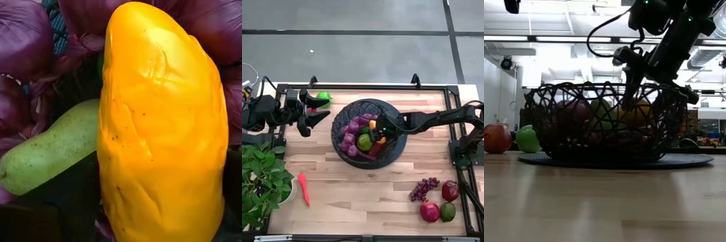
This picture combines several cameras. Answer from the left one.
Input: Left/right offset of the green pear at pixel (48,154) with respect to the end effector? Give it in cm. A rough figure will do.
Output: left 6 centimeters
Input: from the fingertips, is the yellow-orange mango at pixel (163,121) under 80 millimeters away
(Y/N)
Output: Y
